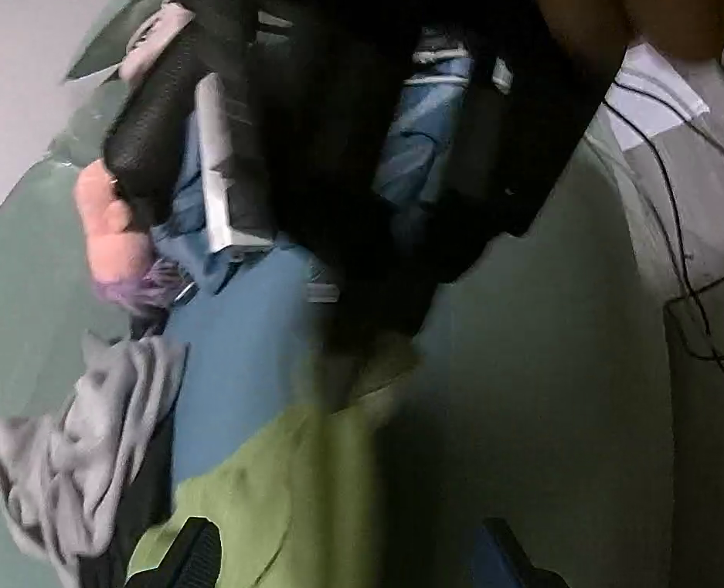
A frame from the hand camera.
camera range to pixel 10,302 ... 60.9 centimeters.
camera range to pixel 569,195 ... 26.4 centimeters.
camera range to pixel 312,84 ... 9.0 centimeters.
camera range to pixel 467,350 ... 26.2 centimeters.
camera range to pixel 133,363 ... 50.3 centimeters.
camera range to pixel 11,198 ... 67.2 centimeters.
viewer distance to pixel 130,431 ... 44.0 centimeters.
